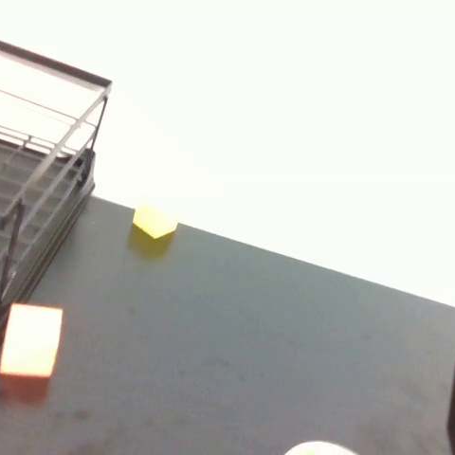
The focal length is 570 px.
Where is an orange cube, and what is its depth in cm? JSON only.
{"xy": [32, 338], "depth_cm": 41.1}
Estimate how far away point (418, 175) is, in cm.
65.0
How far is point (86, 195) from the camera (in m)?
0.632
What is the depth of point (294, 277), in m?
0.660
